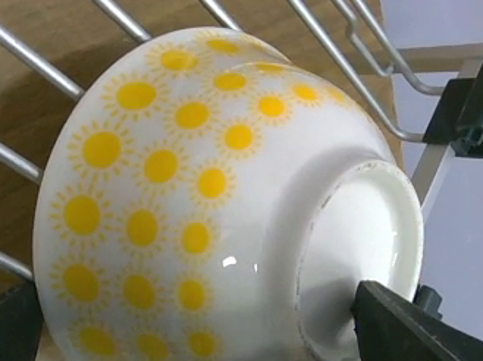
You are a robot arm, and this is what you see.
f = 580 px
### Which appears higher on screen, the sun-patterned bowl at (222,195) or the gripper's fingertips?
the sun-patterned bowl at (222,195)

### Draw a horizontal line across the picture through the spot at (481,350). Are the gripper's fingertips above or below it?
above

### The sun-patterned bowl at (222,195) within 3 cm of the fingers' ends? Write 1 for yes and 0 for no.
0

